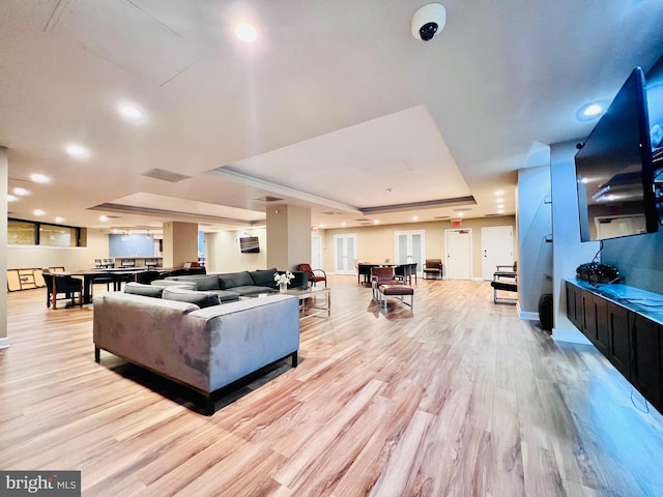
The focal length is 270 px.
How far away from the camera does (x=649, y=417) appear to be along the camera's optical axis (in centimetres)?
187

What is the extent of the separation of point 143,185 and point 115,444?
4615 mm

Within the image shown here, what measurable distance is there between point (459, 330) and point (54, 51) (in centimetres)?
500

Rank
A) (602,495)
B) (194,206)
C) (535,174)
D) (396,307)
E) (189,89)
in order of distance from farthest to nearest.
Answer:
(194,206) → (396,307) → (535,174) → (189,89) → (602,495)

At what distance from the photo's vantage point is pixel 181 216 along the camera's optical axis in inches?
356

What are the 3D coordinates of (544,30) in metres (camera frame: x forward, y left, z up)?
(1.62, -1.30, 1.33)

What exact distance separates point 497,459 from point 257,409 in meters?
1.58

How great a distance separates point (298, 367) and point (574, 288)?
3156 mm

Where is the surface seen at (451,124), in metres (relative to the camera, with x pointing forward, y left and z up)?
(2.82, -1.27, 1.32)

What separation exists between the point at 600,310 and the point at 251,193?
5483 millimetres

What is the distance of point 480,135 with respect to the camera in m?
3.09

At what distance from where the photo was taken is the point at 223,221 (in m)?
10.4

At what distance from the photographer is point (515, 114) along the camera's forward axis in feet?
8.68

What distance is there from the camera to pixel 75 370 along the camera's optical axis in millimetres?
2688

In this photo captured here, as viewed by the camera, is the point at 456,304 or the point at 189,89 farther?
the point at 456,304

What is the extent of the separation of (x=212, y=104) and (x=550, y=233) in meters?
5.10

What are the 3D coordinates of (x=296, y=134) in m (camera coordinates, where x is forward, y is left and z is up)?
(2.93, 0.38, 1.26)

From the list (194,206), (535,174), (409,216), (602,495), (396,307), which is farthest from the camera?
(409,216)

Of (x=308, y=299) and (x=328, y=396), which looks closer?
(x=328, y=396)

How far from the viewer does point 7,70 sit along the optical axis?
1.91m

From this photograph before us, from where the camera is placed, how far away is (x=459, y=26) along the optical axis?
5.13 feet

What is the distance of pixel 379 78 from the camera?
6.63 feet

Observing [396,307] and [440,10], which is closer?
[440,10]
